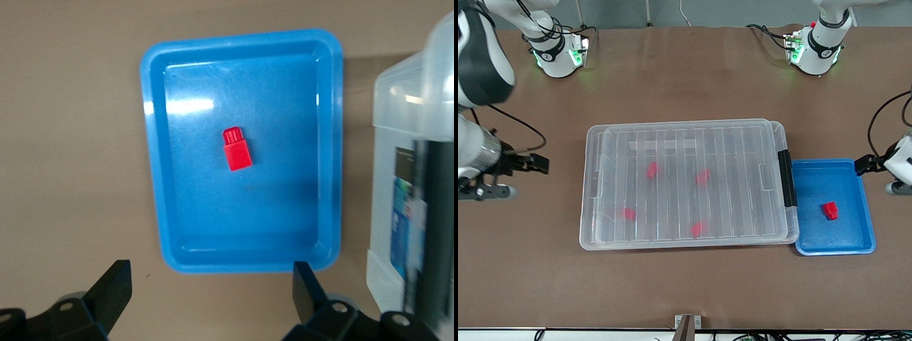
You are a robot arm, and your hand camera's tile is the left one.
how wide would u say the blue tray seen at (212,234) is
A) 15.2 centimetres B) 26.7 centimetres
B
